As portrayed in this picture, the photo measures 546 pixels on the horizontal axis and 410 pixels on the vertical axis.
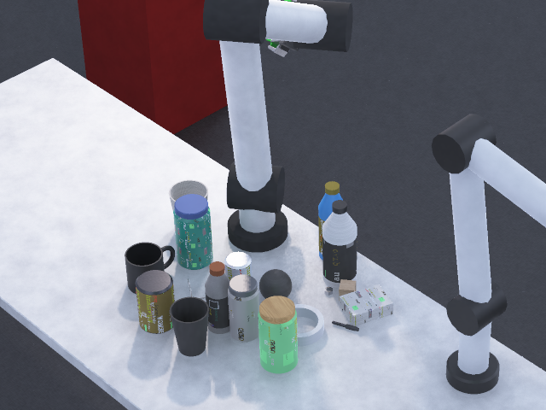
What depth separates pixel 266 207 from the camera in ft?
11.27

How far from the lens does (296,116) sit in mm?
5417

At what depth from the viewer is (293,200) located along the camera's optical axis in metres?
5.07

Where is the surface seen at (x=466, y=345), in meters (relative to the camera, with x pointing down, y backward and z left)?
(0.262, -3.106, -0.360)

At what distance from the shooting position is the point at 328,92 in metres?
5.52

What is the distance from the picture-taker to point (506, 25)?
229.06 inches

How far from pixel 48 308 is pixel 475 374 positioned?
87.7 cm

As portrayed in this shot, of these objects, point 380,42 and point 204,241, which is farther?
point 380,42

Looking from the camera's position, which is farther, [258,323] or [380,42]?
[380,42]

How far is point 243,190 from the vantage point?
11.230 feet

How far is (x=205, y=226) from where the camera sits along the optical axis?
339.5 centimetres

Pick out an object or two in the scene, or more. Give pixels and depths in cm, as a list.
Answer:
- jar (193, 231): 338.9 cm

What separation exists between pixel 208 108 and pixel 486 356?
8.002 ft

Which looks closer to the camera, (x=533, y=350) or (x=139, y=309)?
(x=139, y=309)

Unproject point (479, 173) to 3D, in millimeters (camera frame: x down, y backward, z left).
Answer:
(-53, -2857, -353)

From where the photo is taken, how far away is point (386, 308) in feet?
10.88

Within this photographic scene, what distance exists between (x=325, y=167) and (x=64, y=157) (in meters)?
1.55

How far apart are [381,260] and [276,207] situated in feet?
4.74
